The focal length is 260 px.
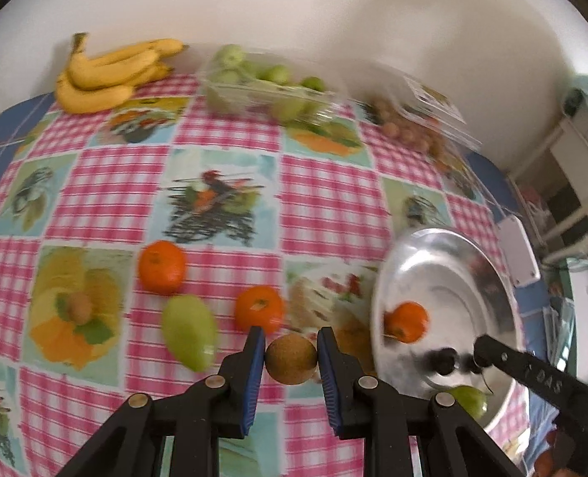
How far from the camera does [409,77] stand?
13.27 inches

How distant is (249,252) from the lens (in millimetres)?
211

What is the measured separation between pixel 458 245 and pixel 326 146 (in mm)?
195

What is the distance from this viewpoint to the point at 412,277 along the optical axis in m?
0.240

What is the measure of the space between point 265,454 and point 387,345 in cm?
13.6

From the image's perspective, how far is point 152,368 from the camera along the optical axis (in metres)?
0.147

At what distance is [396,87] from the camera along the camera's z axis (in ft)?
1.013

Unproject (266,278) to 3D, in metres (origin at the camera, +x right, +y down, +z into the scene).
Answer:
(-0.022, 0.032, 0.204)

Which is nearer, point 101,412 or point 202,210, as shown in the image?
point 101,412

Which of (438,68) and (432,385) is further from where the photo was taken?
(438,68)

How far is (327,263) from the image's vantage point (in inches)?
8.85

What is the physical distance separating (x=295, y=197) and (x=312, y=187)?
0.078 feet

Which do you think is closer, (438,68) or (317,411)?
(317,411)

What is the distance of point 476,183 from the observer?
0.394m

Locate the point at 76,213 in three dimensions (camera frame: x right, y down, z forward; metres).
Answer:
(-0.212, -0.032, 0.184)

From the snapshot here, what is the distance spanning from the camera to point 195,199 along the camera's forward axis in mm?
224

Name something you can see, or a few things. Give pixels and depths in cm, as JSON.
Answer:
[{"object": "steel bowl", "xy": [480, 264], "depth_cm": 25.4}, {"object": "green pear", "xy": [188, 332], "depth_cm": 14.0}, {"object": "brown kiwi", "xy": [290, 359], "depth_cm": 10.2}]

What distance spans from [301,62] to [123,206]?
33.9 cm
